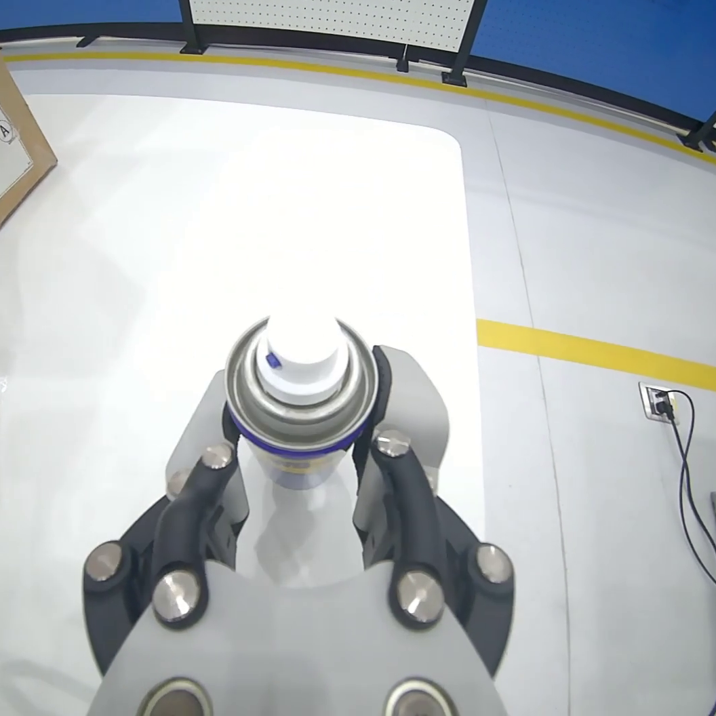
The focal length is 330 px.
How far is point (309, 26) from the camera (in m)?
1.625
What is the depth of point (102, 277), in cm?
22.1
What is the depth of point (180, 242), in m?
0.236
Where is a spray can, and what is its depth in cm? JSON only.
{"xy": [300, 376], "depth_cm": 7.5}
